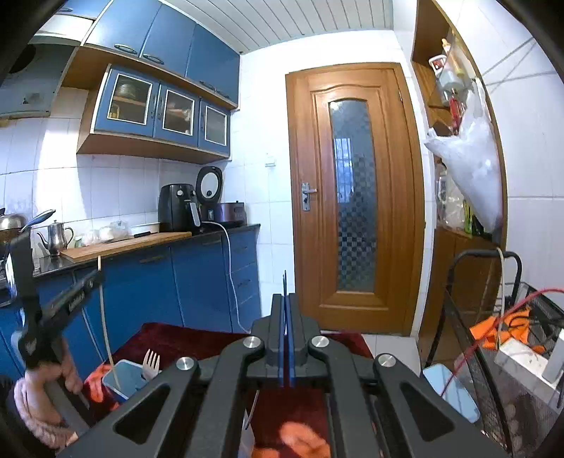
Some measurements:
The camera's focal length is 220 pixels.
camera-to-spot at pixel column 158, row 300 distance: 32 in
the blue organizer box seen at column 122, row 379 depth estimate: 8 in
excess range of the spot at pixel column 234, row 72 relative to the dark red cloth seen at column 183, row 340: 35 in
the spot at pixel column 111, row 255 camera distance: 23 in
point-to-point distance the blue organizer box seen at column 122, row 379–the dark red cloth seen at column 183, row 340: 10 in
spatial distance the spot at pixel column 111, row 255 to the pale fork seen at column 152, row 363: 23 in
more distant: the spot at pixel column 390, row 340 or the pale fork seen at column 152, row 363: the spot at pixel column 390, row 340
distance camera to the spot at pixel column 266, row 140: 57 in
